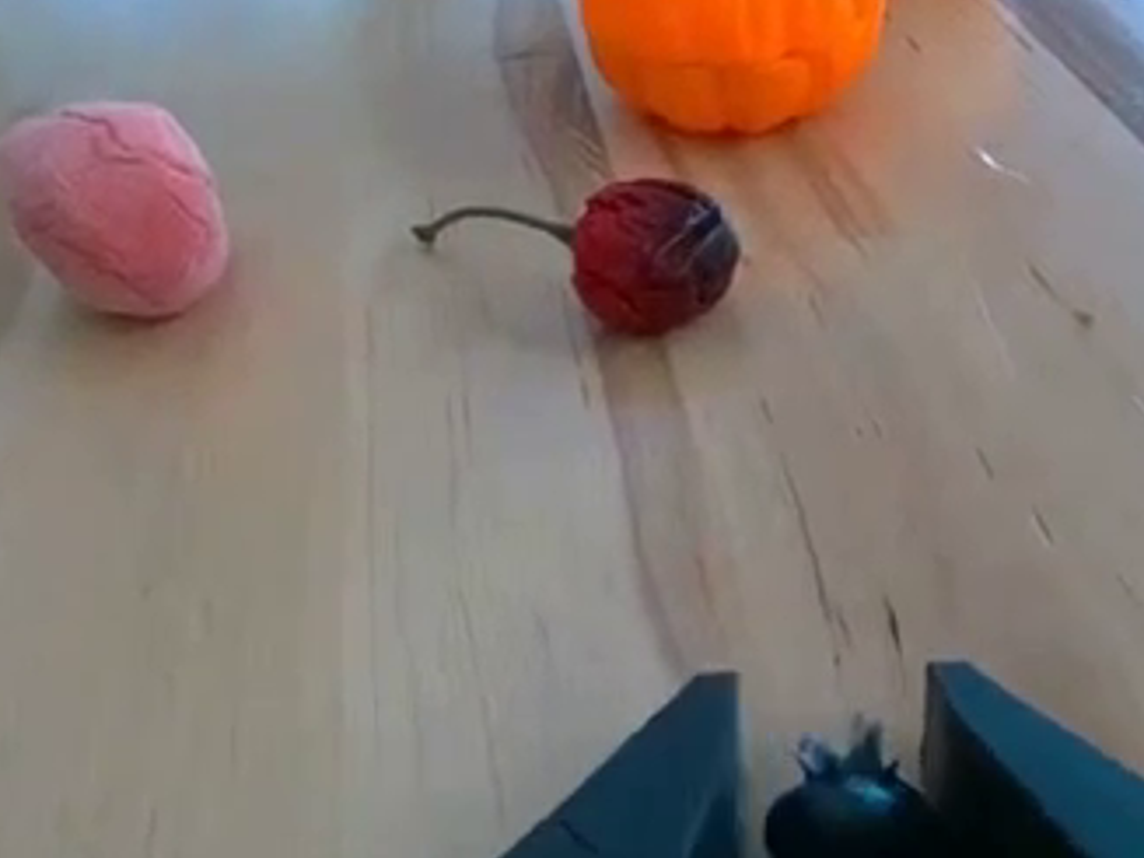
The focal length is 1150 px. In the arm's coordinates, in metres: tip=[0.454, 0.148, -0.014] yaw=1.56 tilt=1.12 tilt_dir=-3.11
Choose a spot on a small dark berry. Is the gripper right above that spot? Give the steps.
Small dark berry: pixel (841, 838)
Going straight down, the gripper lands at: (834, 742)
Gap right in the picture ≈ -0.001 m
Gap up in the picture ≈ -0.014 m
Picture right, in the arm's axes = (cos(yaw), sin(yaw)) = (cos(1.56), sin(1.56)) = (0.011, 1.000)
Picture up, in the arm's axes = (-sin(yaw), cos(yaw)) = (-1.000, 0.011)
Move = gap right × picture right + gap up × picture up = -0.001 × (0.011, 1.000) + (-0.014) × (-1.000, 0.011) = (0.014, -0.001) m
Goal = tip + move = (0.454, 0.148) + (0.014, -0.001) = (0.468, 0.147) m
Length of the move = √(0.014² + (-0.001)²) = 0.014 m
Lined up (within 0.02 m)? 0.014 < 0.02, so yes
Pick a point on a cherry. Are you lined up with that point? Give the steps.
Cherry: pixel (652, 253)
Going straight down, the gripper lands at: (834, 742)
Gap right in the picture ≈ -0.021 m
Gap up in the picture ≈ 0.072 m
Picture right, in the arm's axes = (cos(yaw), sin(yaw)) = (cos(1.56), sin(1.56)) = (0.011, 1.000)
Picture up, in the arm's axes = (-sin(yaw), cos(yaw)) = (-1.000, 0.011)
Move = gap right × picture right + gap up × picture up = -0.021 × (0.011, 1.000) + 0.072 × (-1.000, 0.011) = (-0.072, -0.020) m
Goal = tip + move = (0.454, 0.148) + (-0.072, -0.020) = (0.382, 0.128) m
Length of the move = √((-0.072)² + (-0.020)²) = 0.075 m
Lined up (within 0.02 m)? 0.075 ≥ 0.02, so no
